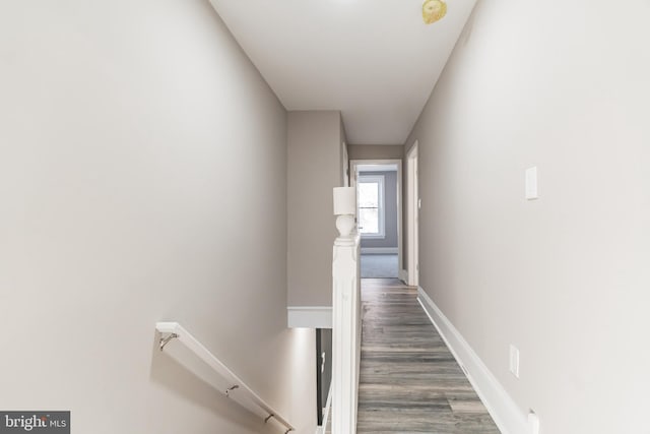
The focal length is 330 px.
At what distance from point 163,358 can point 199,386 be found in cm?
43

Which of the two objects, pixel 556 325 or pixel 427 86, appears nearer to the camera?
pixel 556 325

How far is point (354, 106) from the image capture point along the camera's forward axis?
3797 millimetres

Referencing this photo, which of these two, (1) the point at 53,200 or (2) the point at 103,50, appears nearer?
(1) the point at 53,200

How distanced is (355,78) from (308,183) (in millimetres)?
1419

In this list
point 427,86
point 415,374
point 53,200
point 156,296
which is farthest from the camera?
point 427,86

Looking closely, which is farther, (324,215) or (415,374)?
(324,215)

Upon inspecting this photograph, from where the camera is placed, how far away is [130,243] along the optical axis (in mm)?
1329

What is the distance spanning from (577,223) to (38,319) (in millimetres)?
1716

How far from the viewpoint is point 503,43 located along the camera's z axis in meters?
1.67

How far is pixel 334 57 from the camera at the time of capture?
104 inches

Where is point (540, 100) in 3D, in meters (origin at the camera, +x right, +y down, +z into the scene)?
(0.87, -0.47, 1.33)

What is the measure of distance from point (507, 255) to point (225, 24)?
2.29 meters

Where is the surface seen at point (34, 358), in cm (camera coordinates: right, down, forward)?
(-83, 40, 94)

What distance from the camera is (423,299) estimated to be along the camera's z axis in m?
3.93

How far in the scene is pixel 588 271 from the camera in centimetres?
106

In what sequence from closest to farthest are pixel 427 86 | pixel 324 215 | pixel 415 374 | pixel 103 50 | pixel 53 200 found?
1. pixel 53 200
2. pixel 103 50
3. pixel 415 374
4. pixel 427 86
5. pixel 324 215

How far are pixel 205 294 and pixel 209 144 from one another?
929mm

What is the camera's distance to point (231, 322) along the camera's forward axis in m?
2.39

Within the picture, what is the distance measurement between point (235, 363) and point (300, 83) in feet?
8.37

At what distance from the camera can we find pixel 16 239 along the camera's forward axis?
89 cm

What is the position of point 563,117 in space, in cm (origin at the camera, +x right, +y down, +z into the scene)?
(86, -36, 118)

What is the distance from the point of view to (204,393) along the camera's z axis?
1889 mm
